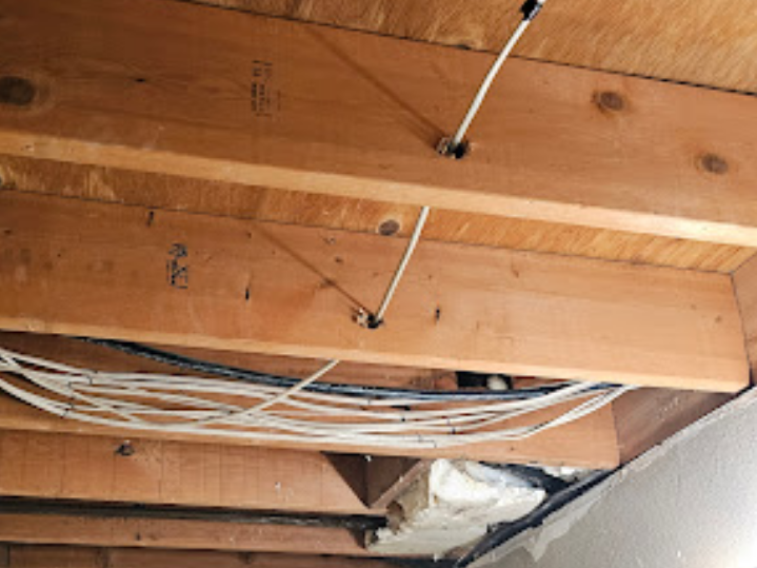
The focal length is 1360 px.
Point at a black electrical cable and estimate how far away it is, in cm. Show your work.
Location: (333, 385)
Edge pixels: (85, 341), (610, 389)
Size in the image = √((610 − 85)² + (389 − 341)²) = 527 px
True size ≈ 94.2 cm
Depth = focal length × true size / size in the image = 1360 × 94.2 / 527 = 243.1 cm
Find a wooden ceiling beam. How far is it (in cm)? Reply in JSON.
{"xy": [321, 293], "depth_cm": 220.2}
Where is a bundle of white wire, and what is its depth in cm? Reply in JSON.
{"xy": [247, 400], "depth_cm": 251.4}
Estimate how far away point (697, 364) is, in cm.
230.3
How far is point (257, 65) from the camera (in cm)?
185.8
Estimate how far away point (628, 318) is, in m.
2.311
